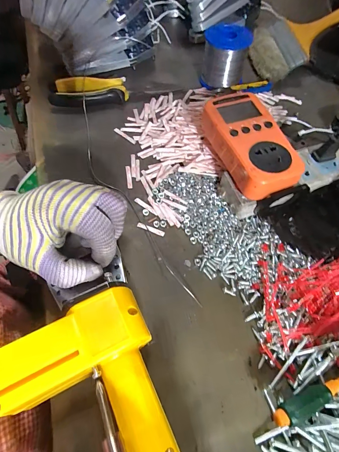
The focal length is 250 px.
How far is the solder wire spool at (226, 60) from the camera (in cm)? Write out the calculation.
Endpoints: (226, 23), (226, 88)
True size ~ 9.4 cm
Apparent size = 88 - 23 = 65 px
Depth = focal length * true size / apparent size = 250 * 9.4 / 65 = 36.2 cm
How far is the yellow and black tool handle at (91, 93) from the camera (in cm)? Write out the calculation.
Endpoints: (49, 92), (129, 92)
True size ~ 11.3 cm
Apparent size = 129 - 49 = 80 px
Depth = focal length * true size / apparent size = 250 * 11.3 / 80 = 35.3 cm
